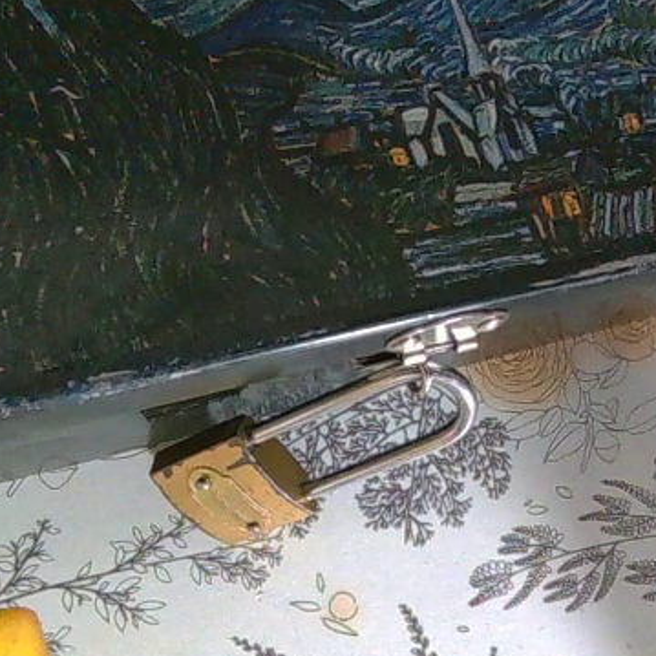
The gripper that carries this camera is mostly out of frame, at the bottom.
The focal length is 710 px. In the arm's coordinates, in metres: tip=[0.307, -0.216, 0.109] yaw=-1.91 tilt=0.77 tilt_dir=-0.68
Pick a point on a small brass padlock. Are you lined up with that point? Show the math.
Small brass padlock: pixel (231, 477)
Spot straight below the gripper: (286, 607)
Gap right in the image ≈ -0.017 m
Gap up in the image ≈ 0.028 m
Image right, in the arm's axes = (cos(yaw), sin(yaw)) = (cos(-1.91), sin(-1.91)) = (-0.333, -0.943)
Image up, in the arm's axes = (-sin(yaw), cos(yaw)) = (0.943, -0.333)
Move = gap right × image right + gap up × image up = -0.017 × (-0.333, -0.943) + 0.028 × (0.943, -0.333) = (0.032, 0.007) m
Goal = tip + move = (0.307, -0.216) + (0.032, 0.007) = (0.339, -0.209) m
Length of the move = √(0.032² + 0.007²) = 0.033 m
Lined up (within 0.02 m)? 0.033 ≥ 0.02, so no
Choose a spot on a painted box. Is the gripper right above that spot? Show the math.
Painted box: pixel (117, 176)
Spot straight below the gripper: (286, 607)
Gap right in the image ≈ -0.041 m
Gap up in the image ≈ 0.064 m
Image right, in the arm's axes = (cos(yaw), sin(yaw)) = (cos(-1.91), sin(-1.91)) = (-0.333, -0.943)
Image up, in the arm's axes = (-sin(yaw), cos(yaw)) = (0.943, -0.333)
Move = gap right × image right + gap up × image up = -0.041 × (-0.333, -0.943) + 0.064 × (0.943, -0.333) = (0.074, 0.017) m
Goal = tip + move = (0.307, -0.216) + (0.074, 0.017) = (0.381, -0.199) m
Length of the move = √(0.074² + 0.017²) = 0.076 m
Lined up (within 0.02 m)? 0.076 ≥ 0.02, so no
